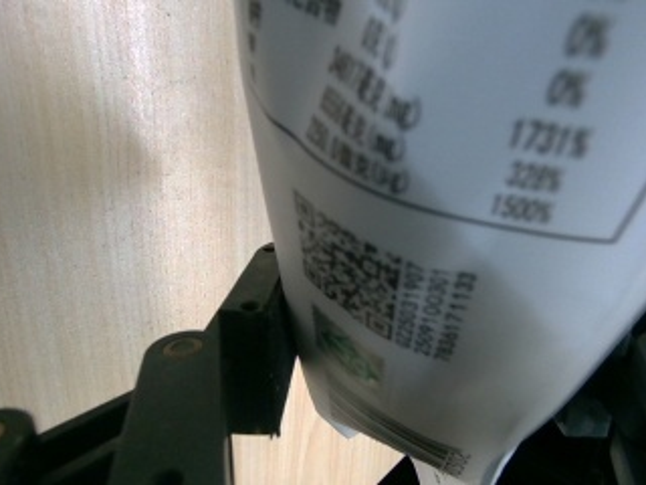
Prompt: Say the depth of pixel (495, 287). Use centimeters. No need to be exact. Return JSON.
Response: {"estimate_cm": 5}

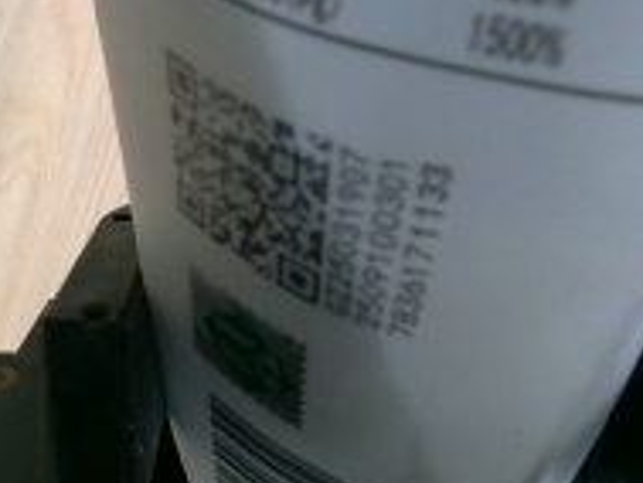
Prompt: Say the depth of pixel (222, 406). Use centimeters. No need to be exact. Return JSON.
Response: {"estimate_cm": 8}

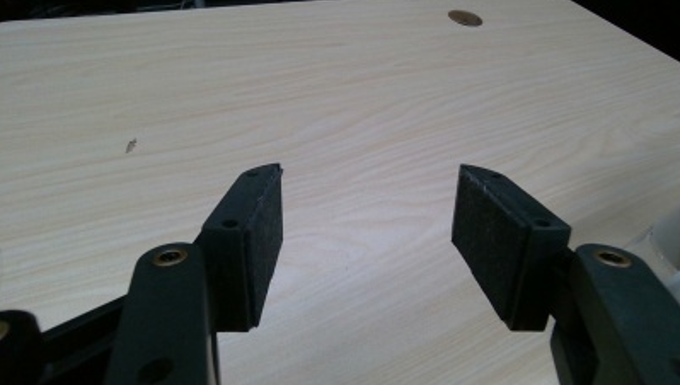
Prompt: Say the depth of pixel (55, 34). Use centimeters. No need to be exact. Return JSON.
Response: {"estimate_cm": 37}

